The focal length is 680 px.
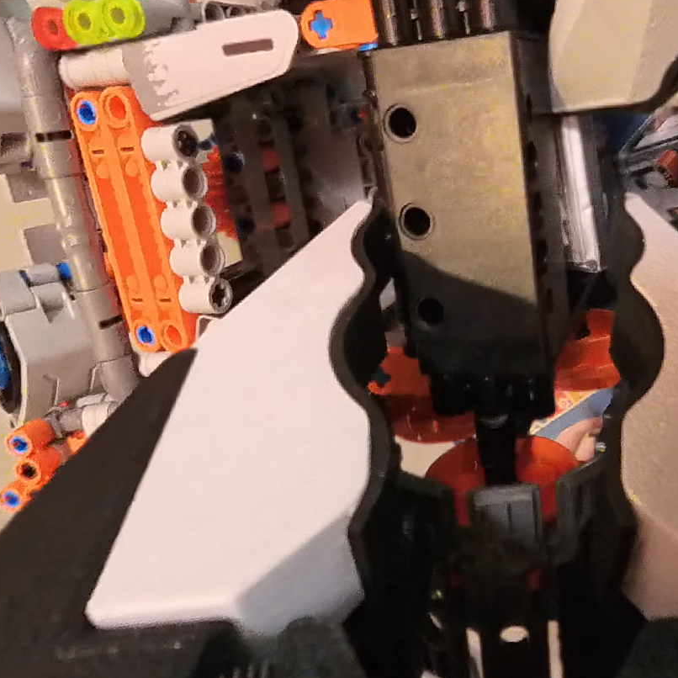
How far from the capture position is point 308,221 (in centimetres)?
16.4

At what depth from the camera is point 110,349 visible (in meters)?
0.167

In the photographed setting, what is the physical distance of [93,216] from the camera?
160 millimetres

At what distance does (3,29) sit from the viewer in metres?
0.178

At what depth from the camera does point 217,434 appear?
0.086 m

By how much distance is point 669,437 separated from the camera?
0.073m

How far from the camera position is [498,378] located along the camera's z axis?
11.7 centimetres

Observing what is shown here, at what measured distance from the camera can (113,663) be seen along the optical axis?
0.220 feet
